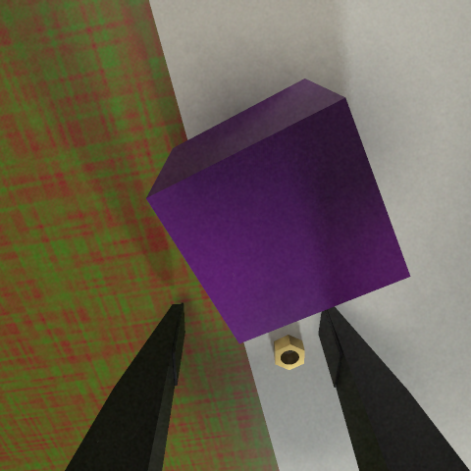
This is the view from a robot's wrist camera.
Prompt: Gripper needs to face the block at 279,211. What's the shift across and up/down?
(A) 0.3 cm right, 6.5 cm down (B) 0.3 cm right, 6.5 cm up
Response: B

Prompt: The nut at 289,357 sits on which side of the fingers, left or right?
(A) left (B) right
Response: B

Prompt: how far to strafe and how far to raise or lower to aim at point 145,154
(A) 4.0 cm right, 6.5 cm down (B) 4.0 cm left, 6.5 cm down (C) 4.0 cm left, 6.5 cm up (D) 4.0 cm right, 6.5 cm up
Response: C

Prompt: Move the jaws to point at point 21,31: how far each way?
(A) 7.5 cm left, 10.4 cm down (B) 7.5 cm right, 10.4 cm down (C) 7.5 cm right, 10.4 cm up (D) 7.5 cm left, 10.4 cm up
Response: D

